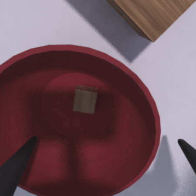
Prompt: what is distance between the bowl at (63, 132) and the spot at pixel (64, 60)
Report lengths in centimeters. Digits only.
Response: 7

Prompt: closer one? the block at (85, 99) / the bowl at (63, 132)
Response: block

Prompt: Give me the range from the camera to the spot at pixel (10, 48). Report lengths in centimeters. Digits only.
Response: 15

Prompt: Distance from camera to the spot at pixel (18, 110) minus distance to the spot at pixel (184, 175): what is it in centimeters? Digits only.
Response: -4

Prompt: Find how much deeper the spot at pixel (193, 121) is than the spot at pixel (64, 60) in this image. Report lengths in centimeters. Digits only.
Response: 4

